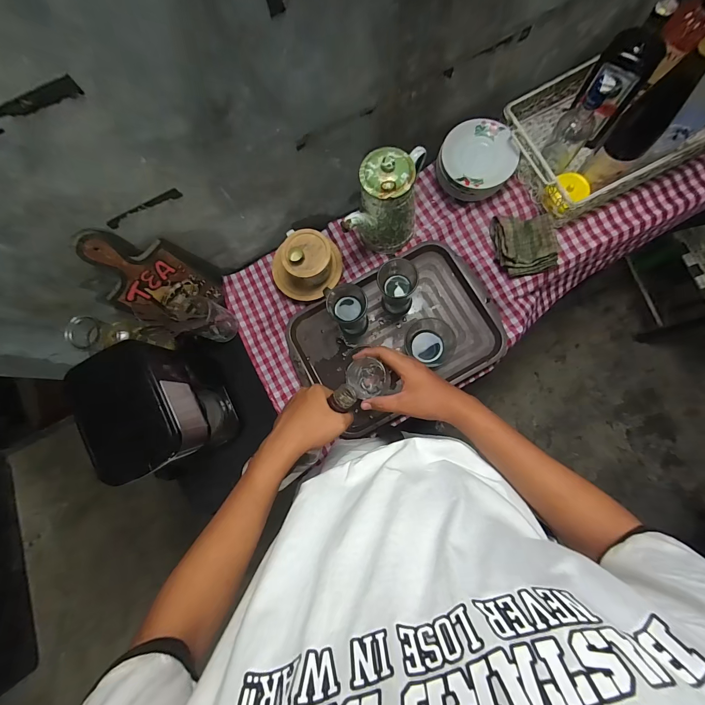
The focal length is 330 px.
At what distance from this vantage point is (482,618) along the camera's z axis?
0.624 ft

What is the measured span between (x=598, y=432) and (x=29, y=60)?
1.791 metres

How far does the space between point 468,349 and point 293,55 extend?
1.881 ft

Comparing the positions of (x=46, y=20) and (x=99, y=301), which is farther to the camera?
(x=99, y=301)

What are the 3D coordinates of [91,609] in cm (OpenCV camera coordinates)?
(-119.8, 117.9, 150.0)

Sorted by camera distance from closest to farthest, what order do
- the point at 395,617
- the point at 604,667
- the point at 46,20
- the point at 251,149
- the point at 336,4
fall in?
the point at 604,667
the point at 395,617
the point at 46,20
the point at 336,4
the point at 251,149

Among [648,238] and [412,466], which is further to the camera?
[648,238]

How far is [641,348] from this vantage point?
1.394 meters

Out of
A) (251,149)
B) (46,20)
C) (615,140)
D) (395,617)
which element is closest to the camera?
(395,617)

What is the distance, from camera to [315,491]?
1.165ft

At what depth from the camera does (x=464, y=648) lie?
17.9cm

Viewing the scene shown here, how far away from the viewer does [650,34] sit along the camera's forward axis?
1.685 feet

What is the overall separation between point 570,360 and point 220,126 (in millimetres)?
1522

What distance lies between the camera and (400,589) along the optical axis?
0.722 feet

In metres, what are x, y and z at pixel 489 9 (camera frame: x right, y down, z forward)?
(0.205, -0.513, 0.489)

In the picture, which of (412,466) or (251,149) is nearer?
(412,466)

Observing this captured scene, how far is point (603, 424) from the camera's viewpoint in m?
1.352

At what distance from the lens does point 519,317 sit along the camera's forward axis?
69.9 cm

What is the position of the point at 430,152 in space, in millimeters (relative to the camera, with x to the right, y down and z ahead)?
(166, -422, 692)

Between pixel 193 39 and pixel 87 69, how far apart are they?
0.116 m

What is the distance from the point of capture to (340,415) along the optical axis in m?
0.413

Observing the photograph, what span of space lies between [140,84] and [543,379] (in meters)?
1.566

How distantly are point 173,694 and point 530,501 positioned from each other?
0.377m
